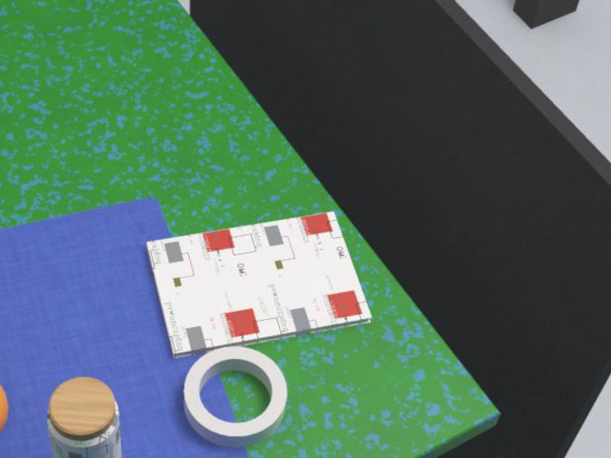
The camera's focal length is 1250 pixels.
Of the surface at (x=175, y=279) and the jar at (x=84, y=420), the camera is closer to the jar at (x=84, y=420).
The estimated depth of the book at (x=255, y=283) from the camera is 1.38 meters.
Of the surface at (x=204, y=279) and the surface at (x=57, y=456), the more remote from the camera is the surface at (x=204, y=279).
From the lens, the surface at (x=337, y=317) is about 1.37 meters away.
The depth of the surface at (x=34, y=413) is 1.27 meters.
